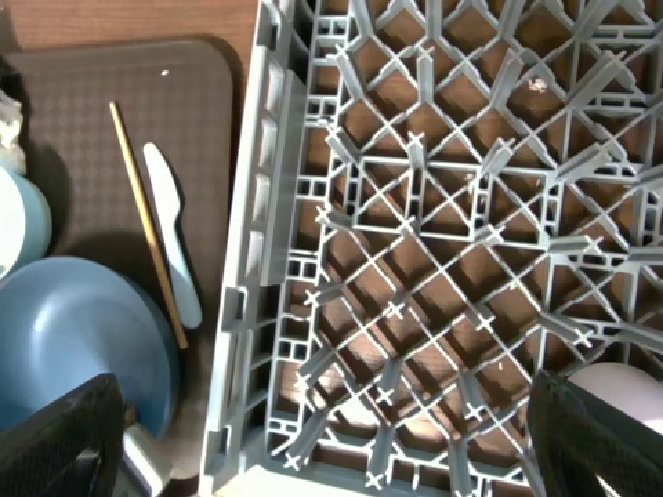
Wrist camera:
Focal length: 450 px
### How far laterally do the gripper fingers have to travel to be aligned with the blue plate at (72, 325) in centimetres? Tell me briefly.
For the blue plate at (72, 325): 25 centimetres left.

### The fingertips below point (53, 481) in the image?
No.

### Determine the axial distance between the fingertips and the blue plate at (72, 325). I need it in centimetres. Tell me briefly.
I'd say 28 centimetres.

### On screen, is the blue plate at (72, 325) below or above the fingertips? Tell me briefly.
In the frame, the blue plate at (72, 325) is above the fingertips.

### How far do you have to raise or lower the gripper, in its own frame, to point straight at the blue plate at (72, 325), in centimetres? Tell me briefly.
Shift 17 centimetres down.

